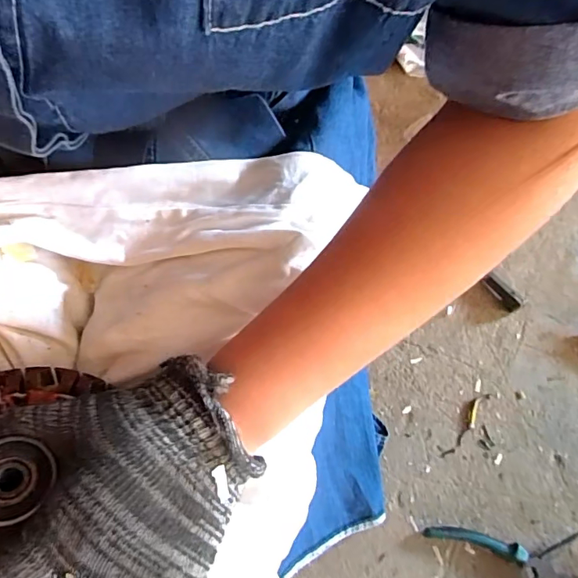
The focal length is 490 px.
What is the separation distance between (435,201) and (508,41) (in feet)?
0.212

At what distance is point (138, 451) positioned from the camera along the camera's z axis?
0.205m

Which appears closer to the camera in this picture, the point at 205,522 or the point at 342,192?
the point at 205,522

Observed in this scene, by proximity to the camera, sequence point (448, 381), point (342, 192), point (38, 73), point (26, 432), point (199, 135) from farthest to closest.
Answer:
point (448, 381) > point (342, 192) > point (199, 135) > point (26, 432) > point (38, 73)

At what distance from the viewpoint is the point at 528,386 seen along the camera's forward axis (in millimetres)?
655

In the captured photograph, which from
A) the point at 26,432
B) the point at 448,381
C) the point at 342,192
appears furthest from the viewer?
the point at 448,381

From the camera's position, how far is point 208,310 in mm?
284

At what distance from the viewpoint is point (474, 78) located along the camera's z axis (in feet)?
0.693

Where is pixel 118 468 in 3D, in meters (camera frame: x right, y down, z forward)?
(-0.072, 0.076, 0.196)

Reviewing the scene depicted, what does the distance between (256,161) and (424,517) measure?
0.451 m

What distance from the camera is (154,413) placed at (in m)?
0.220

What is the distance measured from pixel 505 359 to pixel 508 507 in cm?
19.2

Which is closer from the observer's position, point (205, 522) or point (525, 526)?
point (205, 522)

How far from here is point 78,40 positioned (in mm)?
158

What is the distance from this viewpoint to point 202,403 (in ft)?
0.746

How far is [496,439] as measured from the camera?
2.006ft

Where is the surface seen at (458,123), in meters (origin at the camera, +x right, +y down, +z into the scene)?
(0.075, -0.074, 0.232)

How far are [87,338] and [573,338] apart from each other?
25.45 inches

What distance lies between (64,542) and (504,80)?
0.808 ft

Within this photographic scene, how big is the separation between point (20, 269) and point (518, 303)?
626 mm

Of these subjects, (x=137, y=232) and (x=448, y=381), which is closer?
(x=137, y=232)

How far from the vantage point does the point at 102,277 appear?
1.047ft

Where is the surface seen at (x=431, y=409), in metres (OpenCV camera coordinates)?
(0.178, 0.153, 0.629)
